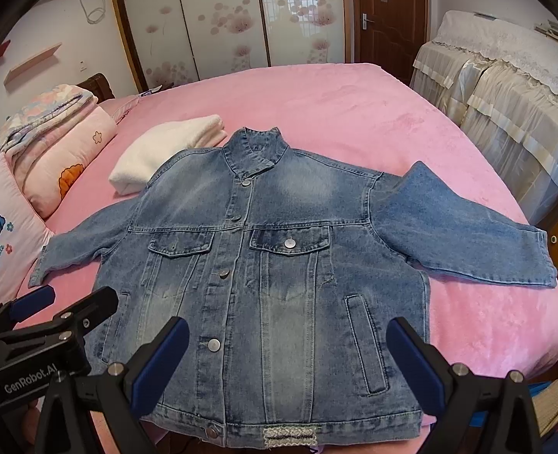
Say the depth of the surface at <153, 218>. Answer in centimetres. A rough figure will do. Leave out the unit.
44
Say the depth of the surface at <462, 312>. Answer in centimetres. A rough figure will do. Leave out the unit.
25
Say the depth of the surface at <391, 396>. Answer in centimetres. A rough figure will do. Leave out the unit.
20
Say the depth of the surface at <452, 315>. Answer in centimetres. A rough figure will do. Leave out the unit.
25
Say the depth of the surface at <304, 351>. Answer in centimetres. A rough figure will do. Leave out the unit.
25
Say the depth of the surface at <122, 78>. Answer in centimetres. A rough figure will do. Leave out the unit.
161
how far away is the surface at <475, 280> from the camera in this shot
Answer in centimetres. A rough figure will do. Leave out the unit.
27
